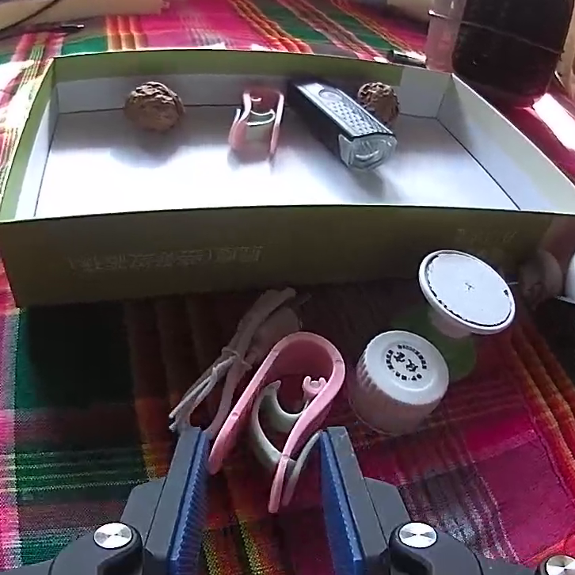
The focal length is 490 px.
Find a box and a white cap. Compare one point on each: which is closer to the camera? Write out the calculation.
Box: at (264, 256), depth ~ 15.5 cm
White cap: at (401, 371), depth ~ 13.4 cm
Depths: 13.4 < 15.5
Closer to the camera: white cap
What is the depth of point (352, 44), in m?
0.387
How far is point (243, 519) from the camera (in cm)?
11.9
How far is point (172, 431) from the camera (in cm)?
13.3
